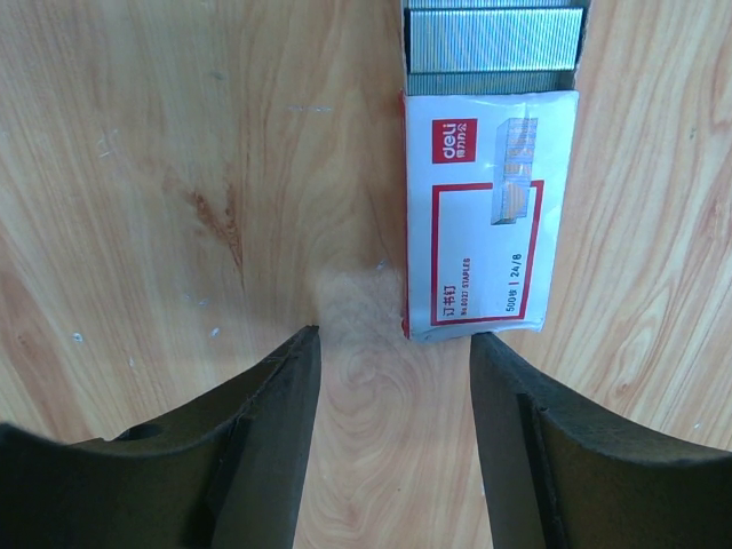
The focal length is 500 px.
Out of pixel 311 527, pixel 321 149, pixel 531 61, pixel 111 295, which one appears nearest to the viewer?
pixel 531 61

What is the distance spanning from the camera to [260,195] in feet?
0.422

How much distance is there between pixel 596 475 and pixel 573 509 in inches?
0.40

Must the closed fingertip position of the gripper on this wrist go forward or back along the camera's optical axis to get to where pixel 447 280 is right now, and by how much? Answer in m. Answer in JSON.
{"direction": "back", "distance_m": 0.019}

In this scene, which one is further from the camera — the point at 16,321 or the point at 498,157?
the point at 16,321

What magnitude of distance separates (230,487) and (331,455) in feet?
0.395

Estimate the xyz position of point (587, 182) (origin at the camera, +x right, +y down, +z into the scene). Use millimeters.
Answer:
(59, -24, 127)

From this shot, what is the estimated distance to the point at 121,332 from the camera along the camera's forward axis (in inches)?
5.95

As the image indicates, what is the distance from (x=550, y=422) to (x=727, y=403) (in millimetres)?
144

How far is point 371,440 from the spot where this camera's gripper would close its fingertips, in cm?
5.2

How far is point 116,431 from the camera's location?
0.174m

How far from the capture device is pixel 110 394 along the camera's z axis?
164 mm

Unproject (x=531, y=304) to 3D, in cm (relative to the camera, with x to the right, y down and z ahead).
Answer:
(4.6, 0.8, 13.4)

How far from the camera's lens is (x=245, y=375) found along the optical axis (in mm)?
103

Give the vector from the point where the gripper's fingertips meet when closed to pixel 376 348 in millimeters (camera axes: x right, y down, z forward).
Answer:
(-5, 4, 7)

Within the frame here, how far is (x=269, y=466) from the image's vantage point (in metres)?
0.089

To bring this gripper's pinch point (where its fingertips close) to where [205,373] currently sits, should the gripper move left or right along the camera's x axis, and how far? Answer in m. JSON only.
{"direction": "left", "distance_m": 0.060}

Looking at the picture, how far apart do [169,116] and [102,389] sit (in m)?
0.095

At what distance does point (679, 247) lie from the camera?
0.138 metres

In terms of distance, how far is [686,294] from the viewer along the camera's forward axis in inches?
5.79

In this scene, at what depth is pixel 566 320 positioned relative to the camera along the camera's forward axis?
0.498ft

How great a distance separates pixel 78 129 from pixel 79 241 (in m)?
0.031

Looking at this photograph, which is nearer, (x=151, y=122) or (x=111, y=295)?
(x=151, y=122)

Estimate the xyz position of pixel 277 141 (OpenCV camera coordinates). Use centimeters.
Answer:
(-2.1, -3.2, 12.1)

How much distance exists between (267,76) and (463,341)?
0.095 metres

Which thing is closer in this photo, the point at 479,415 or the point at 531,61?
the point at 531,61

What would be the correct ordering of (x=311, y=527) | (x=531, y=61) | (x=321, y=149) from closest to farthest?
(x=531, y=61) → (x=321, y=149) → (x=311, y=527)
